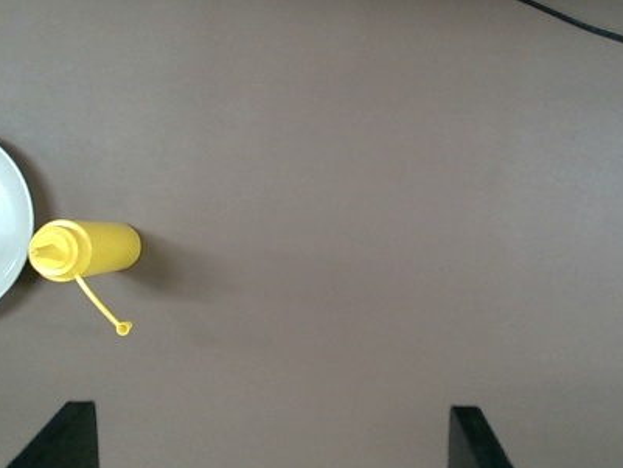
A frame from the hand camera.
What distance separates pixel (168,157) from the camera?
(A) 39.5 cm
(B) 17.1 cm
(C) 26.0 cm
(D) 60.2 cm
(D) 60.2 cm
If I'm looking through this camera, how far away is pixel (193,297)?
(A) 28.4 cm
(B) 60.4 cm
(B) 60.4 cm
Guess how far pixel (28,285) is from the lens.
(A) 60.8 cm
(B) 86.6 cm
(A) 60.8 cm
